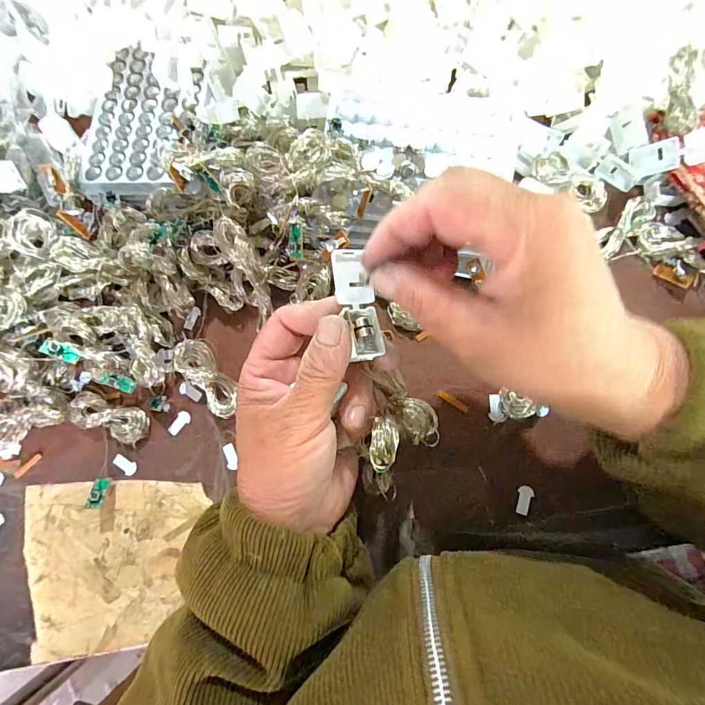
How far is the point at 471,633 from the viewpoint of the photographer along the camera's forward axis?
15.6 cm

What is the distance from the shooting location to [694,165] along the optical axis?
0.27 m

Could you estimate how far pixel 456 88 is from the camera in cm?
30.1

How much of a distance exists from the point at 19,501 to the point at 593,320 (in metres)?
0.36

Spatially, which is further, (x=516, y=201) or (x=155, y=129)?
(x=155, y=129)

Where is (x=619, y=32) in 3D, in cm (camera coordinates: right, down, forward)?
(18.1, -21.8, 27.8)

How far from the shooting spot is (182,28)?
28.9 cm

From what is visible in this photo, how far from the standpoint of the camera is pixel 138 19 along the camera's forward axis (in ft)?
0.95

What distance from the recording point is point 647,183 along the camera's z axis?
282 millimetres

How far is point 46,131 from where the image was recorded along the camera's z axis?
1.015ft

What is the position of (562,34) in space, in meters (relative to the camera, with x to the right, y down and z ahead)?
(0.145, -0.219, 0.282)

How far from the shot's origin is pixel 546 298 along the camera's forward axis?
0.14 metres

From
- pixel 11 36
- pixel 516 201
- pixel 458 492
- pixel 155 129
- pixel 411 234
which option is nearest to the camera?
pixel 516 201

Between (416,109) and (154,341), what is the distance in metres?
0.24

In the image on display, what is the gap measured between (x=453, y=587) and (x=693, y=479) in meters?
0.10

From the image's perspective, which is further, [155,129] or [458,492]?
[155,129]

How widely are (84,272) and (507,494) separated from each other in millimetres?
316

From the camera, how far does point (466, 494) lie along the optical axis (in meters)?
0.26

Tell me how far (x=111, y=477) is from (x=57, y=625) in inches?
3.87

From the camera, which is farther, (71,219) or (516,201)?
(71,219)

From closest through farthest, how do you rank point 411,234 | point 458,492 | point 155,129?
1. point 411,234
2. point 458,492
3. point 155,129

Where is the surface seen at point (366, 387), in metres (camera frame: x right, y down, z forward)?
(0.007, 0.018, 0.215)

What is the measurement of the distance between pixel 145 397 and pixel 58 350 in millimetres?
60
